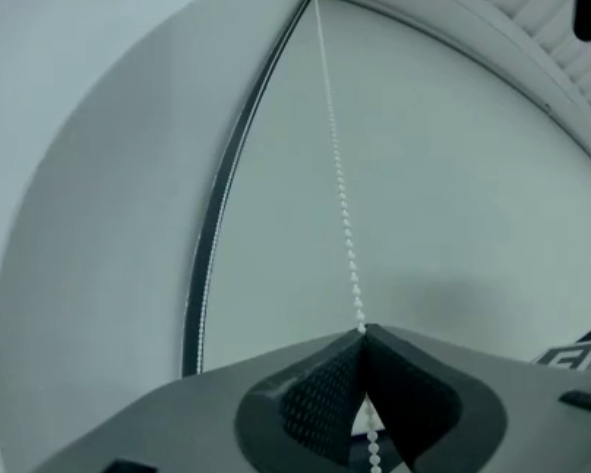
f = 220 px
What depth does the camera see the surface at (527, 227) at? 32.7 cm
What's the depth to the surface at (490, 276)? 28.0 cm
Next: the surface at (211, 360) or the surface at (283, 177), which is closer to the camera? the surface at (211, 360)
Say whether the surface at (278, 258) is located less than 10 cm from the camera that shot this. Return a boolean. false
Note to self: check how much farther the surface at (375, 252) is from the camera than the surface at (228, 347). 4.9 cm
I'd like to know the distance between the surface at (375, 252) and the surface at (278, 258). 12.6 cm
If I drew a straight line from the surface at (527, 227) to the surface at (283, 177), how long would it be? 55.0 cm
